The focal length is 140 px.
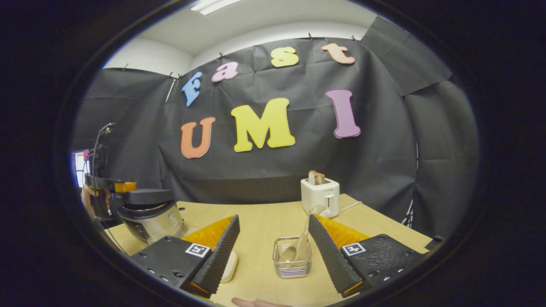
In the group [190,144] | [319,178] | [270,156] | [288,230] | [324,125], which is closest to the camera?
[288,230]

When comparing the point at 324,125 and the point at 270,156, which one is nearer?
the point at 324,125

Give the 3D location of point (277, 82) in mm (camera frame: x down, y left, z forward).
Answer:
(-587, -45, 728)

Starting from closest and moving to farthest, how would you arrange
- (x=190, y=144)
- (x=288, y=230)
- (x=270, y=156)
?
(x=288, y=230)
(x=270, y=156)
(x=190, y=144)

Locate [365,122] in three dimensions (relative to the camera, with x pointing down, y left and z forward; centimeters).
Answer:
(-26.5, -51.0, 59.6)

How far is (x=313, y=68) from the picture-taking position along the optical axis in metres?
0.647

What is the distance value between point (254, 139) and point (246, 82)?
0.472 m

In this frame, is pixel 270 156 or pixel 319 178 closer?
pixel 319 178

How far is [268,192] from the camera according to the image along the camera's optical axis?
0.789 m

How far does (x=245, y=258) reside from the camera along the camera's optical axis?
307 mm

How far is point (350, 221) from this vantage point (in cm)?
42.9

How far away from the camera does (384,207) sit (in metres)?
0.589

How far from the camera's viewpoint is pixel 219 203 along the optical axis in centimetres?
88.2

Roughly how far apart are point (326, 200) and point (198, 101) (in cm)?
116.2

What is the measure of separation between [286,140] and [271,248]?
583 mm

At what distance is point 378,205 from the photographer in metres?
0.604

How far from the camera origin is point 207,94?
89.1cm

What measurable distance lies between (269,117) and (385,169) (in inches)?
29.31

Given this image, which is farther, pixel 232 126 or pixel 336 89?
pixel 232 126

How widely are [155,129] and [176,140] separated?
318mm

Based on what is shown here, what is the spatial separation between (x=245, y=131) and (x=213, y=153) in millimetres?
272

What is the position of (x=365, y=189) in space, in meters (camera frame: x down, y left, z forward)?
(0.150, -0.526, 0.643)

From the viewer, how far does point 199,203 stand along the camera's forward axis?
889mm
